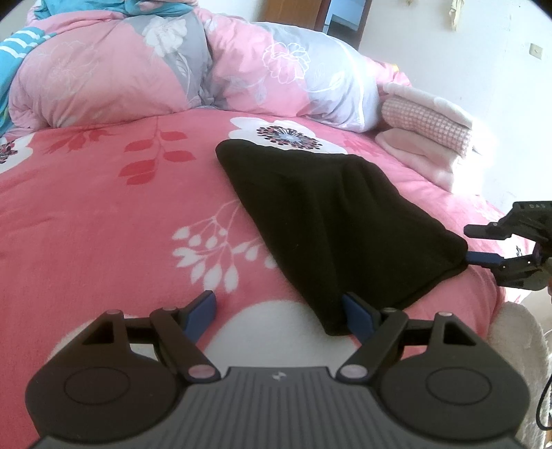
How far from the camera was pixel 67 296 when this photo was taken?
12.8 centimetres

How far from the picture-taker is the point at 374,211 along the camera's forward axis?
0.874 feet

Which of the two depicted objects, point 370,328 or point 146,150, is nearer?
point 370,328

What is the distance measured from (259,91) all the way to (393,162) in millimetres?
366

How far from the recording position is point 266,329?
6.05 inches

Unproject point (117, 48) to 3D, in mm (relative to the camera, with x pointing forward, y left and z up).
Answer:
(321, 307, 359)

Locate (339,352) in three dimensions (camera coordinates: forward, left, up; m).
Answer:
(0.149, -0.040, -0.074)

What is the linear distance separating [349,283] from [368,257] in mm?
40

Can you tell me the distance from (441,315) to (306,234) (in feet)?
0.455

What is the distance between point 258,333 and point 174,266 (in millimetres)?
79

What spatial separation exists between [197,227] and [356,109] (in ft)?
1.992

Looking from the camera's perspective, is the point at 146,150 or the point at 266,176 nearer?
the point at 266,176

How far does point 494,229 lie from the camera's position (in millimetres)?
197

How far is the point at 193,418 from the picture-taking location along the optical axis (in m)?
0.044

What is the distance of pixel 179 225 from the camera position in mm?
217

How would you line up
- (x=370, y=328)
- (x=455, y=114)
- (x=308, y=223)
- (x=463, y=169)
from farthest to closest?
(x=463, y=169) → (x=455, y=114) → (x=308, y=223) → (x=370, y=328)

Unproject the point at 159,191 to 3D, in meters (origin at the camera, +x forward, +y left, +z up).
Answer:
(0.253, 0.127, 0.048)

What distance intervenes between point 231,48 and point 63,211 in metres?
0.464

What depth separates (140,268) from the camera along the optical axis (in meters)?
0.167

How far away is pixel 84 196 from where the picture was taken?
21.7 centimetres

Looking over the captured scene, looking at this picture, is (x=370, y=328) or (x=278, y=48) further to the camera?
(x=278, y=48)

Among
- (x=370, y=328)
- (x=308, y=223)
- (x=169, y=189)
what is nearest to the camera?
(x=370, y=328)

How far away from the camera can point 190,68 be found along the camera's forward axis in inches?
17.50
